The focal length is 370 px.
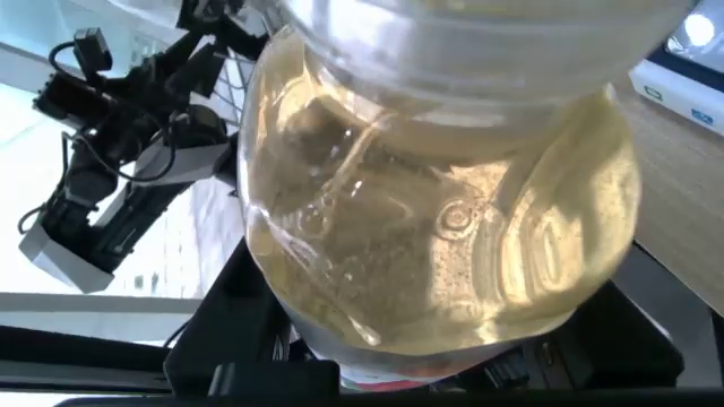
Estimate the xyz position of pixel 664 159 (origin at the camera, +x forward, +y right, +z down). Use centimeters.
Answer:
(32.5, 26.9, -3.6)

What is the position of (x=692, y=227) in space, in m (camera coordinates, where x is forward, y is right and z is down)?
(0.300, 0.272, 0.022)

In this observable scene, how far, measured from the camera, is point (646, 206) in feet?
1.06

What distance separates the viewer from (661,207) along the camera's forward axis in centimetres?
31.9

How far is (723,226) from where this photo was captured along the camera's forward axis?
0.943ft

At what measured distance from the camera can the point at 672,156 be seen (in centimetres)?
32.1

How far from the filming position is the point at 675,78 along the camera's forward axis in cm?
28.6

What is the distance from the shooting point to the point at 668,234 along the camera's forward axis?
31.1cm

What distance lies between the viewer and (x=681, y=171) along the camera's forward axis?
31.4 centimetres

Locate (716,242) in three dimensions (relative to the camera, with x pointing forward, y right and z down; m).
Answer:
(0.288, 0.279, 0.033)

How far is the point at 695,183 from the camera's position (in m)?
0.31

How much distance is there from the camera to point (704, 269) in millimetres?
289
